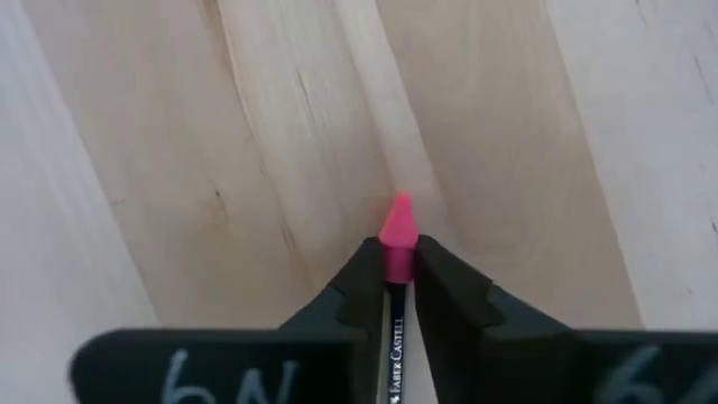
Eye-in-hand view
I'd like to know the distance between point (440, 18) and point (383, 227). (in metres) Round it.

0.06 m

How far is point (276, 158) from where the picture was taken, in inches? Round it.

4 in

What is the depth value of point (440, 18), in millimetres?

106 mm

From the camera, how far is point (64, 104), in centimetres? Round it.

10 cm

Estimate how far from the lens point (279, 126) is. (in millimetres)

107 mm

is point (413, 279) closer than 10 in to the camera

Yes

